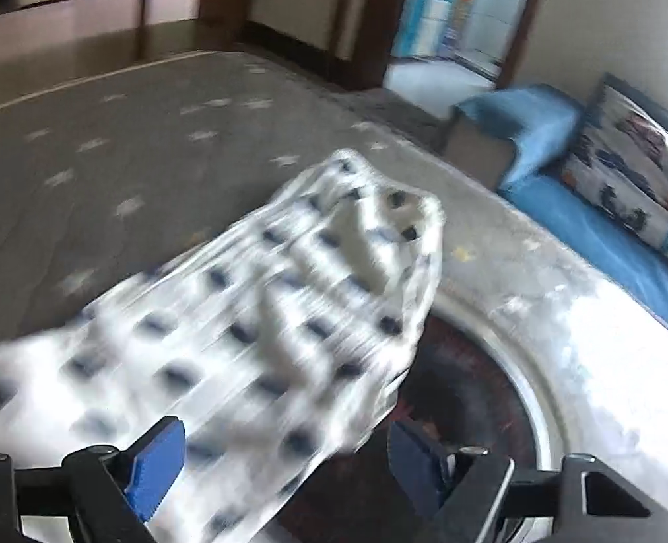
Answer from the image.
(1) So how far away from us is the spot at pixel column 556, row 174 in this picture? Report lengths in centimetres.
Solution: 152.6 centimetres.
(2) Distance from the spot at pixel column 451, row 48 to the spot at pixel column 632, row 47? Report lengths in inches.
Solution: 93.0 inches.
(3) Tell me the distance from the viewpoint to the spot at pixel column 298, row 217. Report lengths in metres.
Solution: 0.431 metres.
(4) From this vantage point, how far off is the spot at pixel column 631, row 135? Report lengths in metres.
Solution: 1.449 metres.
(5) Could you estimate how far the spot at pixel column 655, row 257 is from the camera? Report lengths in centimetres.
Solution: 136.7 centimetres.
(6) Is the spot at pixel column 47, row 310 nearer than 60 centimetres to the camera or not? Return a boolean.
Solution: True
